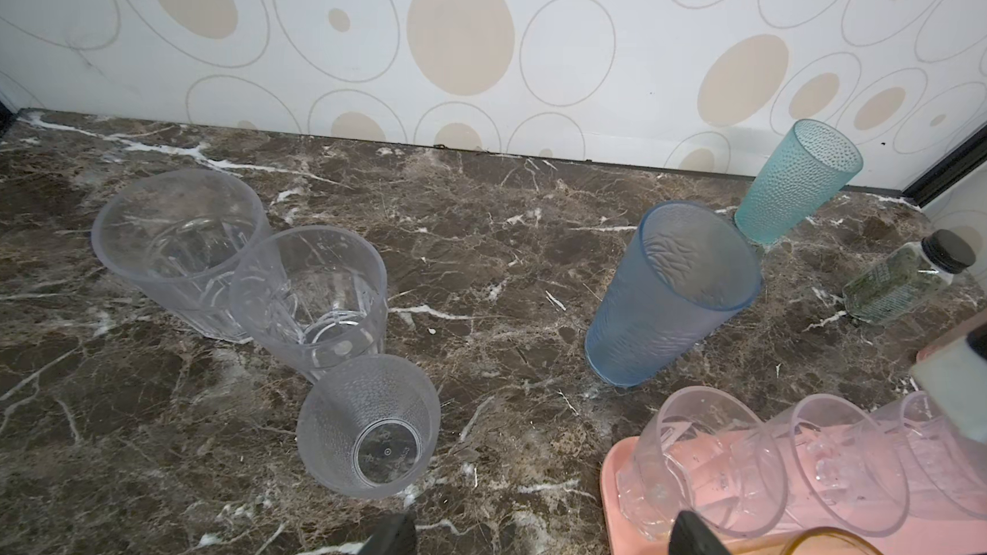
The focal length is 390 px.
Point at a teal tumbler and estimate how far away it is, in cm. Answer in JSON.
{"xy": [814, 163], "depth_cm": 38.5}
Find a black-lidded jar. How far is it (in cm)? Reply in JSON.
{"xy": [921, 268], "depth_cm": 38.6}
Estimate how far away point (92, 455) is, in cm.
24.3
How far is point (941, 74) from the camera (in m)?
0.49
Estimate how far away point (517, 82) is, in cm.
42.9
